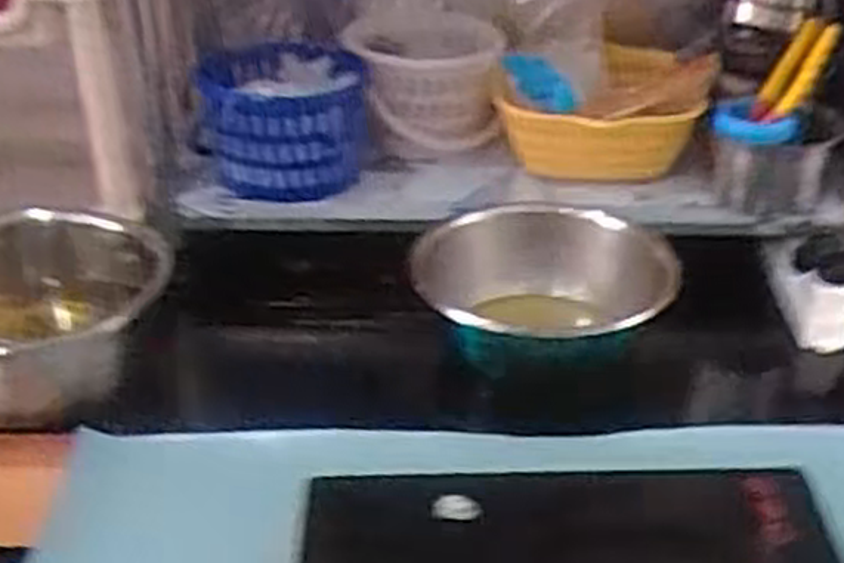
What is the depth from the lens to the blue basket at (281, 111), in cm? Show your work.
Opposite edges: (197, 121), (368, 121)
True size parallel to the image plane ≈ 18.2 cm
Size in the image = 368 − 197 = 171 px
Focal length ≈ 1150 px
Depth = focal length × true size / size in the image = 1150 × 18.2 / 171 = 122.4 cm
